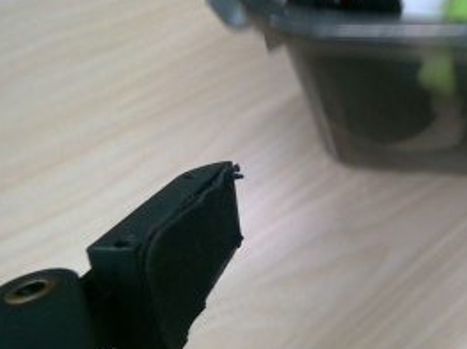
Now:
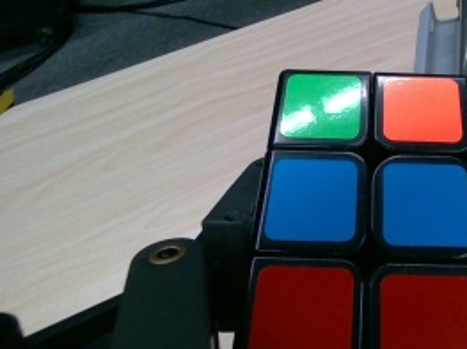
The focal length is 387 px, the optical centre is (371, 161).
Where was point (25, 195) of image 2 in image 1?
out of view
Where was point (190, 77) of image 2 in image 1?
[28, 20]
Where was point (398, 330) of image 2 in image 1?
moved
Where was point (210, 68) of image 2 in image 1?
[53, 9]
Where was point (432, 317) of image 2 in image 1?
out of view
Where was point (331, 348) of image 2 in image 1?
moved
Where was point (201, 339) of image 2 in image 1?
on the gripper
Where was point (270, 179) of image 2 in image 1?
moved
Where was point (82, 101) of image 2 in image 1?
out of view
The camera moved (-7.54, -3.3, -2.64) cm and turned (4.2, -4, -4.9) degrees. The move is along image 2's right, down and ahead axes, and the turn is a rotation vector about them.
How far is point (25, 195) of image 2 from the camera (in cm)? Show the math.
In image 1: out of view, so can't triangulate
Estimated depth ≈ 29.7 cm
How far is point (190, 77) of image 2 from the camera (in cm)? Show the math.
In image 1: (28, 20)
Lens distortion: small
Without the rotation = (28, 20) rotated by (-4.2, 4, 4.9) degrees = (92, 33)
Shift in x = 92 - 190 = -98 px
Pixels from centre = 92 - 371 = -279 px
Depth = (focal length · move right - pixels from centre · move ahead) / shift = (387 · (-7.54) - (-279) · (-2.64)) / (-98) = (-2917.98 - 736.56) / (-98) = -3654.54 / (-98) = 37.3 cm
